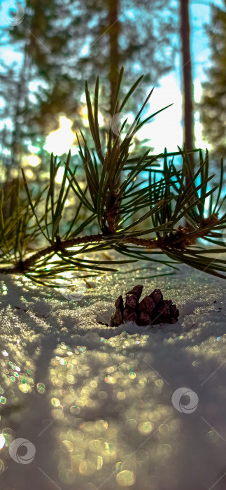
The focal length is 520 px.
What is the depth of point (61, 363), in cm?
29.4
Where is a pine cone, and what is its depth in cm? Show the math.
Location: (144, 309)
Endpoints: (116, 309), (178, 309)
Apparent size = 178 - 116 = 62 px
Real size ≈ 4.2 cm
Depth = focal length × real size / apparent size = 520 × 4.2 / 62 = 35.2 cm
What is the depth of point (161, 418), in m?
0.254
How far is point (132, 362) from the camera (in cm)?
29.3
